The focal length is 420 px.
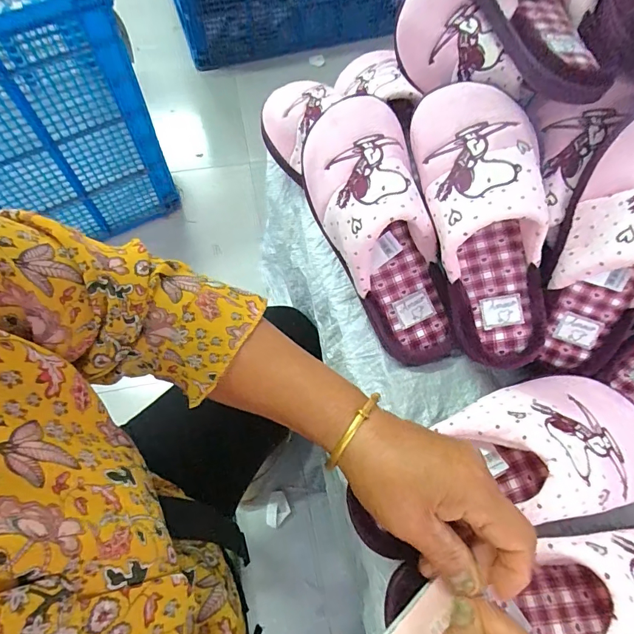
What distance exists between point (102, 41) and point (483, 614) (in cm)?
89.8

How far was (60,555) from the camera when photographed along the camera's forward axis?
18.2cm

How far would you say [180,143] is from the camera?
58.39 inches

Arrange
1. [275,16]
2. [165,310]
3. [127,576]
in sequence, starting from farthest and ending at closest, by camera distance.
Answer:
[275,16] > [165,310] > [127,576]

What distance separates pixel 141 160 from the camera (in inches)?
35.95

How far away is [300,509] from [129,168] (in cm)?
80.3

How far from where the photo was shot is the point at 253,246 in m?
1.06

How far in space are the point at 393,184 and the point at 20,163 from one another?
0.77m

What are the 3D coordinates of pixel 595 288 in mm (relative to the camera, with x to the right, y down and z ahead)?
(237, -25, 363)

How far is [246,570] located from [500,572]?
2.130 ft

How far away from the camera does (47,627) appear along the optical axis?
17.1 cm

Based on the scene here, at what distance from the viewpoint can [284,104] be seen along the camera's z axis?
45.6 centimetres

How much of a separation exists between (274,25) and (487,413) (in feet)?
4.59

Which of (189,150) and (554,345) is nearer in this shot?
(554,345)

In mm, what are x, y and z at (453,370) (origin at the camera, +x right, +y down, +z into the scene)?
(124, 49, 388)

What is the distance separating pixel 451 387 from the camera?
38.3 centimetres

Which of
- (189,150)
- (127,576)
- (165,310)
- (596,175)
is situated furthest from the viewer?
(189,150)

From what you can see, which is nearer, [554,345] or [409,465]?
[409,465]

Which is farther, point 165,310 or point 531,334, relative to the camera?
point 531,334

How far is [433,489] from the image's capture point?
251 mm

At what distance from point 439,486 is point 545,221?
8.20 inches

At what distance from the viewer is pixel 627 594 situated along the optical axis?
246 mm

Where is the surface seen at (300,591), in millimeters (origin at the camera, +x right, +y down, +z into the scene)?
(-29, 487, 756)
